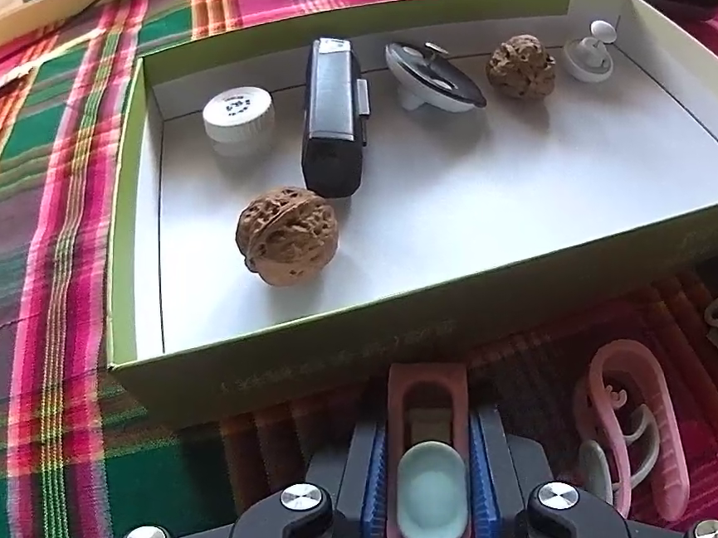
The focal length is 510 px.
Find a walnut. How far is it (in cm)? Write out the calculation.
Pixel: (289, 225)
Endpoints: (266, 191), (308, 275)
Size in the image = √((308 - 266)² + (275 - 191)²) = 94 px
Physical size ≈ 2.6 cm
Distance = focal length × physical size / size in the image = 510 × 2.6 / 94 = 14.1 cm
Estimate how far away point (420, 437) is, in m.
0.108
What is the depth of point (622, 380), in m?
0.126
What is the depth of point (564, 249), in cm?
11.4
